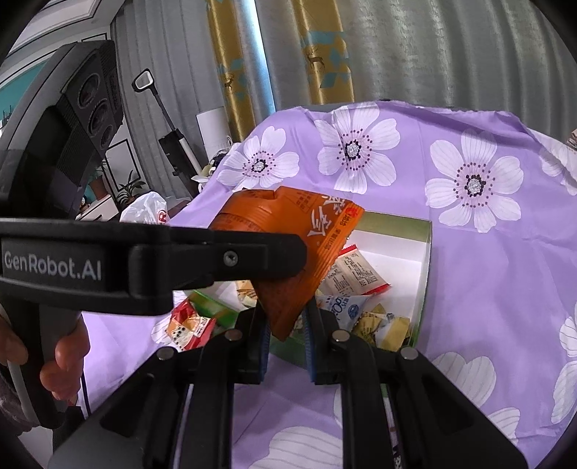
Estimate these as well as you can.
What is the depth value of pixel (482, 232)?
28.4 cm
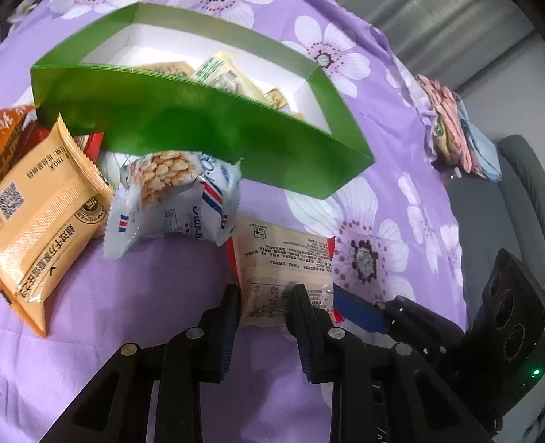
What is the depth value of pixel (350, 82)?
46.6 cm
